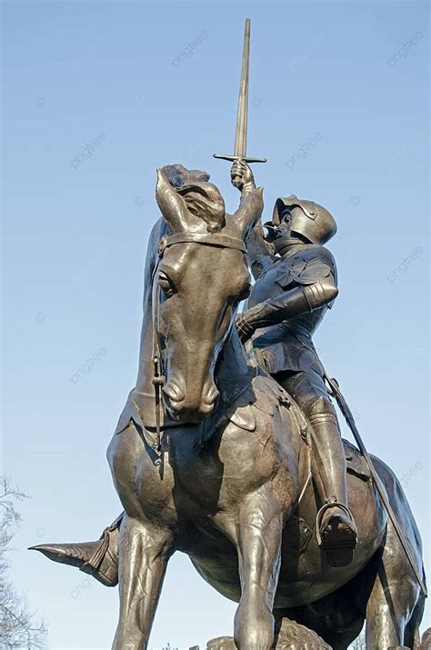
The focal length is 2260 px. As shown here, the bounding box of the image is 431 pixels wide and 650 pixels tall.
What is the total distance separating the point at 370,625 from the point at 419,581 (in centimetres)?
71

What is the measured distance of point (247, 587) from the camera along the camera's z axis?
14.2 m

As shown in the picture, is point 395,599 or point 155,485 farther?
point 395,599

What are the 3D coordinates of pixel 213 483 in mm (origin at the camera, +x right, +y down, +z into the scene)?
(-15, 1031, 14758)

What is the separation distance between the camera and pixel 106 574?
17.6 meters

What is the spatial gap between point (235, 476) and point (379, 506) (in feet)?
13.2

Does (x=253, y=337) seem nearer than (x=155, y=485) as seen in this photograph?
No

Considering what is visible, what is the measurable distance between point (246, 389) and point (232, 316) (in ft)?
5.92

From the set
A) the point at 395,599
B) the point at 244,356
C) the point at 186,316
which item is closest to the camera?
the point at 186,316

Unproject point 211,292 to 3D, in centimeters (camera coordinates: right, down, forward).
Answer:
(-2, -19, 1325)

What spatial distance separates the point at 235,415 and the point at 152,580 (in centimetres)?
128

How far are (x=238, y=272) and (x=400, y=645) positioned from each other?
6.09 metres

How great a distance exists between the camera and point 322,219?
20156mm

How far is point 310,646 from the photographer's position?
16156 mm

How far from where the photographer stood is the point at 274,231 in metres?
20.4

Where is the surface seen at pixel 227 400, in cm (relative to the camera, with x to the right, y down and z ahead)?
(8, 50, 1509)

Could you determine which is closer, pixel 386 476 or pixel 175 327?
pixel 175 327

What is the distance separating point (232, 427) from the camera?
14914 mm

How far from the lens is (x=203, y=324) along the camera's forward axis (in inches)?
522

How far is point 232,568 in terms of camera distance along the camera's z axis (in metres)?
16.4

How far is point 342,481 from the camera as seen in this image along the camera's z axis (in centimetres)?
1656

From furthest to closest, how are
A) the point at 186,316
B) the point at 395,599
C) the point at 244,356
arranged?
the point at 395,599 > the point at 244,356 > the point at 186,316

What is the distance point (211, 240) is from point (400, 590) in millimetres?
6278
